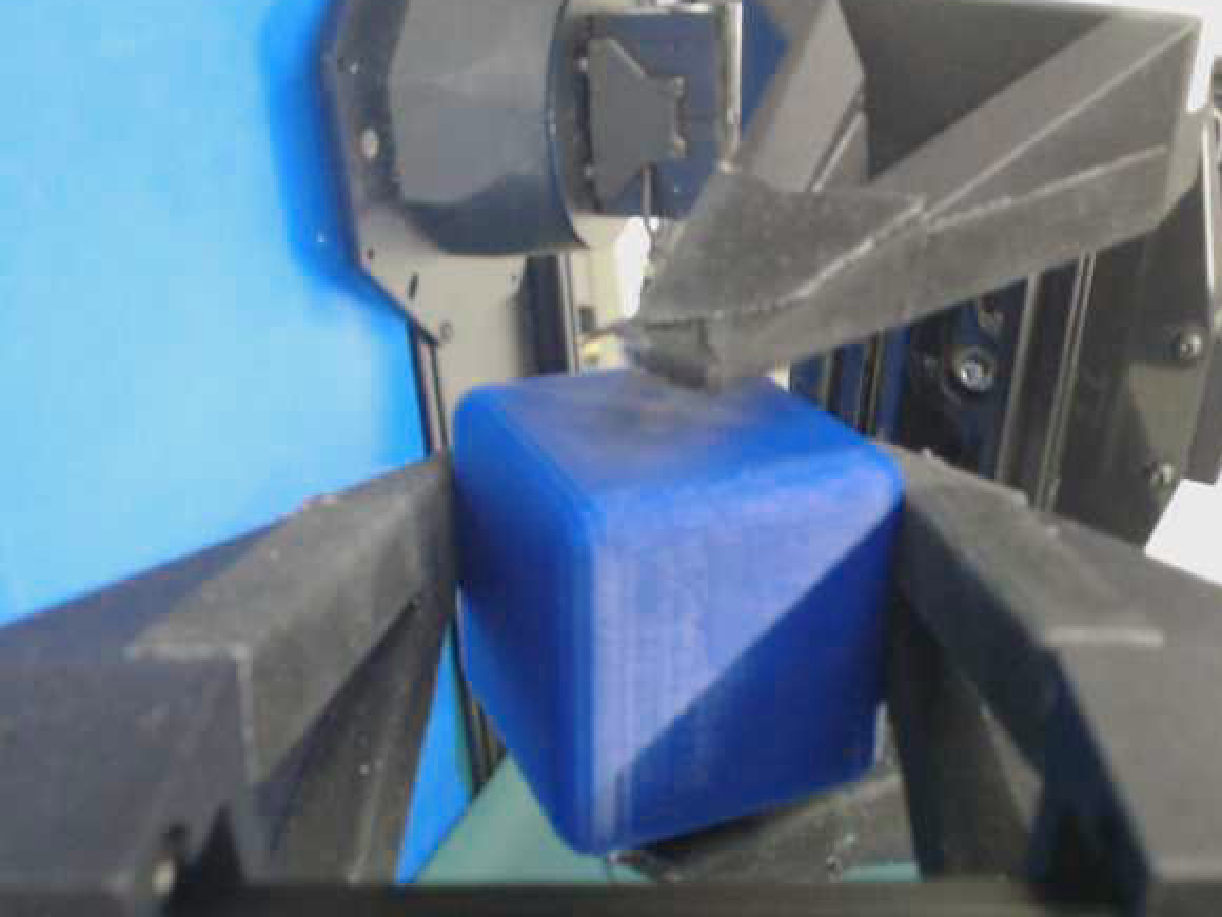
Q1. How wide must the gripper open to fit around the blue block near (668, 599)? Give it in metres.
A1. approx. 0.046 metres

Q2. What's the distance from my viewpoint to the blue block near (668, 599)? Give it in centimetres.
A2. approx. 12.5 centimetres

